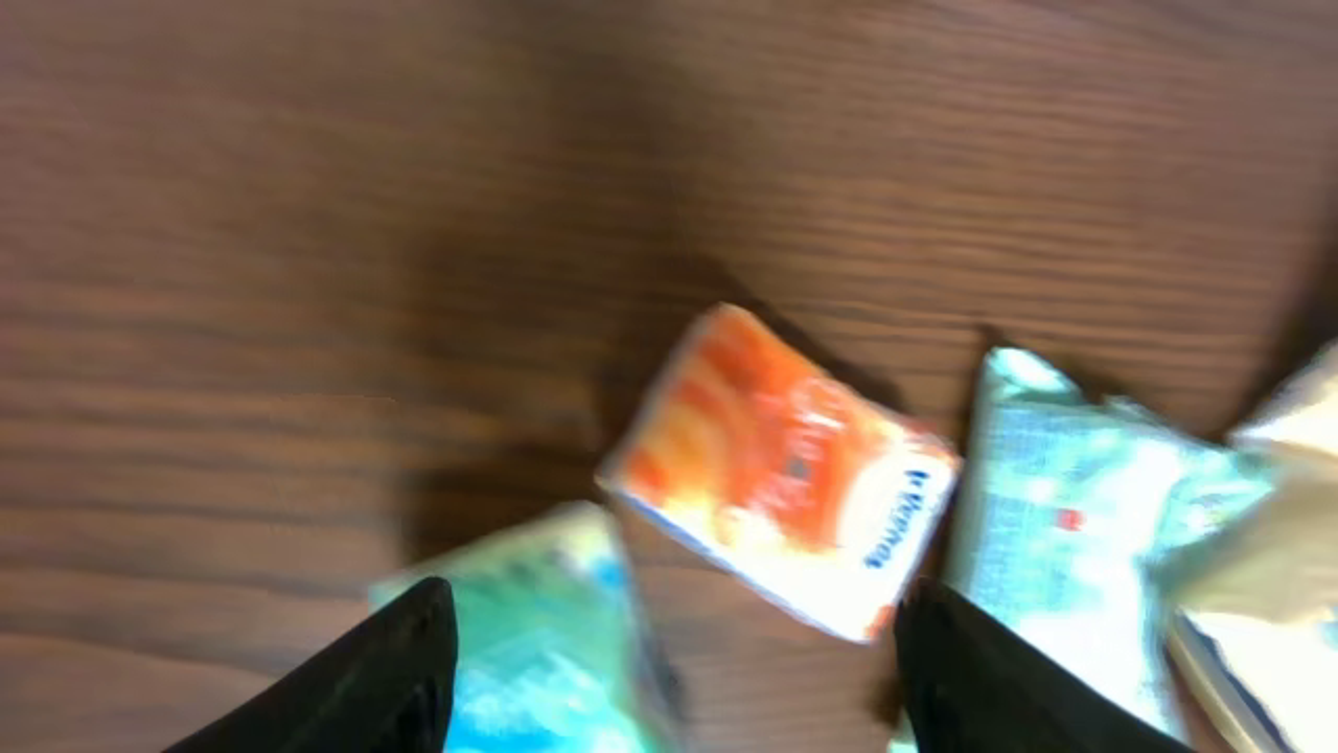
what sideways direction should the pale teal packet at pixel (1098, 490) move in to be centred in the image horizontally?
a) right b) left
b) left
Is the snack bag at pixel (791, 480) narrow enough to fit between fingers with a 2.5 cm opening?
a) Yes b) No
b) No
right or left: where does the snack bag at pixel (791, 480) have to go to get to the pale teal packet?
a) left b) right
b) right
